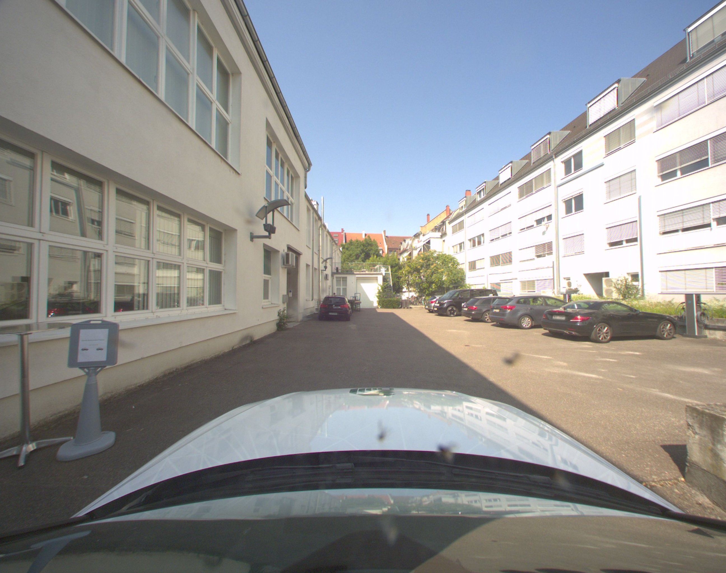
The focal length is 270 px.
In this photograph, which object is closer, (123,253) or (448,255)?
(123,253)

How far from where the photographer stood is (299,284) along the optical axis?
46.2 feet

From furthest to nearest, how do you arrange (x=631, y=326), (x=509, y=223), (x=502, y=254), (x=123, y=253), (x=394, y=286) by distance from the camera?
(x=394, y=286) → (x=502, y=254) → (x=509, y=223) → (x=631, y=326) → (x=123, y=253)

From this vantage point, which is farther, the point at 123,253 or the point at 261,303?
the point at 261,303

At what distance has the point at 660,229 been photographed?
15009mm

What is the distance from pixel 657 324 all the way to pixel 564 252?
14.6 m

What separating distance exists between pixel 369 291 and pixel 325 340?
23.1 metres

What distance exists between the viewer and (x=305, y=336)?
361 inches

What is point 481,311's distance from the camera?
47.8 feet

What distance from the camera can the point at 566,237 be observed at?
21.2 m

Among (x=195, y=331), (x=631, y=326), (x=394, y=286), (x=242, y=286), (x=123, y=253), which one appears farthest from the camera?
(x=394, y=286)

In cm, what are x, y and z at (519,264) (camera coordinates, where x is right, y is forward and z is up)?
(1483, 2652, 194)

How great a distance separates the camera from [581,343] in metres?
8.20

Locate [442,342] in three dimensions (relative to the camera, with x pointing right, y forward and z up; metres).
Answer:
(2.36, 8.59, -1.80)

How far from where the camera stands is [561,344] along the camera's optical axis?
8.09 m

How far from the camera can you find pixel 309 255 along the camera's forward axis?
1918 cm

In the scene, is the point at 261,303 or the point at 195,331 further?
the point at 261,303

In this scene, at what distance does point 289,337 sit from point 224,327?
2789 millimetres

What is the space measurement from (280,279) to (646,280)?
2007cm

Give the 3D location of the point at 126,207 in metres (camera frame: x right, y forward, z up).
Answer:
(-4.13, 4.64, 1.30)

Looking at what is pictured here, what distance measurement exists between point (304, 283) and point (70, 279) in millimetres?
12486

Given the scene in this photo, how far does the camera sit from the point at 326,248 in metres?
27.8

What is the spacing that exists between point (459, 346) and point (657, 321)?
21.6 ft
